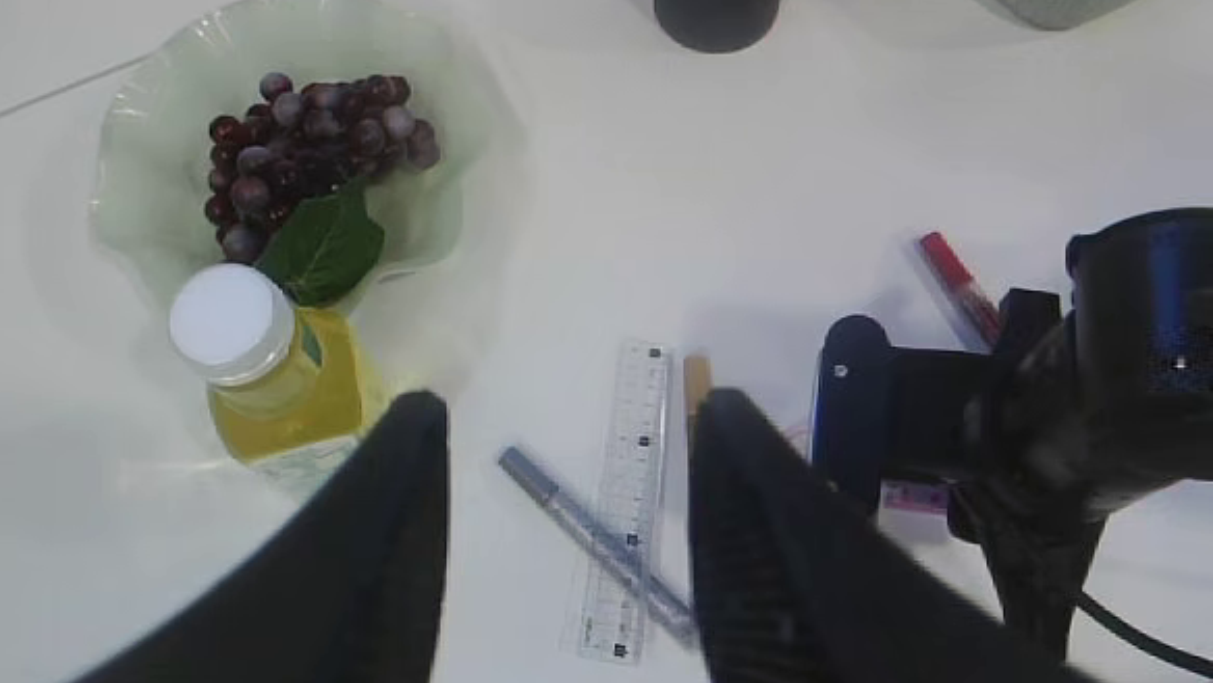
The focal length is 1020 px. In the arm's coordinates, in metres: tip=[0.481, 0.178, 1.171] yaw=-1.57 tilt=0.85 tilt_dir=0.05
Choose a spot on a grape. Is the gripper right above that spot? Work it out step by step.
Grape: pixel (312, 127)
Spot straight below the gripper: (605, 660)
Gap right in the picture ~ -0.149 m
Gap up in the picture ~ 0.250 m
Picture right, in the arm's axes = (cos(yaw), sin(yaw)) = (cos(-1.57), sin(-1.57)) = (0.001, -1.000)
Picture up, in the arm's axes = (-sin(yaw), cos(yaw)) = (1.000, 0.001)
Move = gap right * picture right + gap up * picture up = -0.149 * (0.001, -1.000) + 0.250 * (1.000, 0.001) = (0.250, 0.149) m
Target = tip + move = (0.481, 0.178) + (0.250, 0.149) = (0.731, 0.327) m
Distance to move = sqrt(0.250**2 + 0.149**2) = 0.291 m
Lined up (within 0.02 m)? 0.291 >= 0.02, so no
